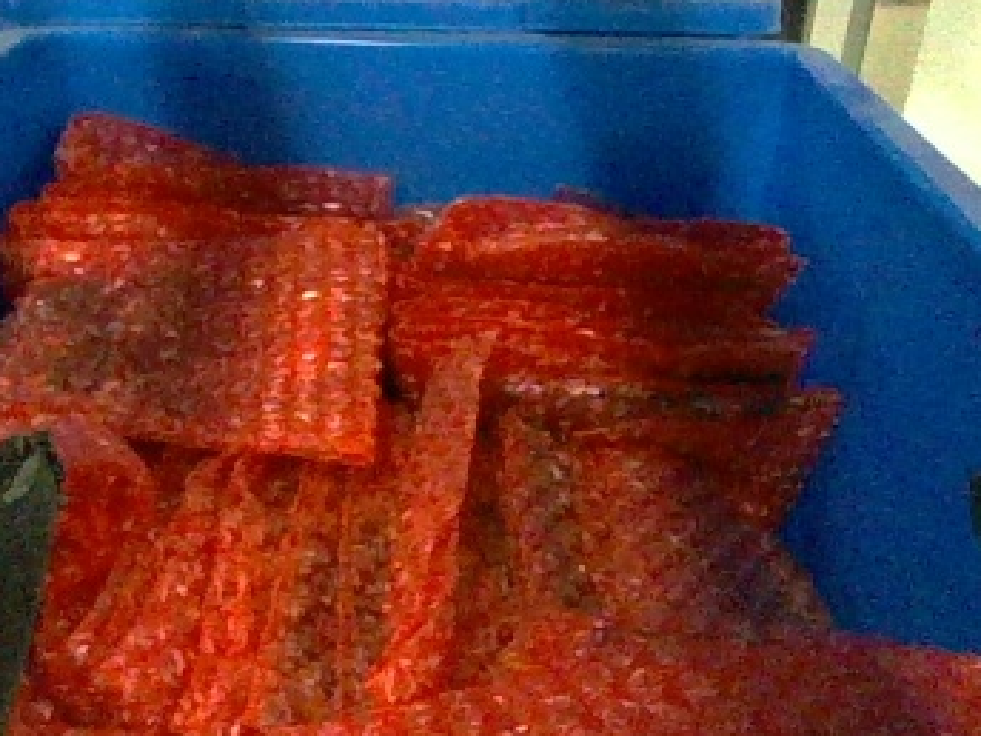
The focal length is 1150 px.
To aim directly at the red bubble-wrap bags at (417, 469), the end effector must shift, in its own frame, down.
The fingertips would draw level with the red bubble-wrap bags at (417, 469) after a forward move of 17.7 cm.
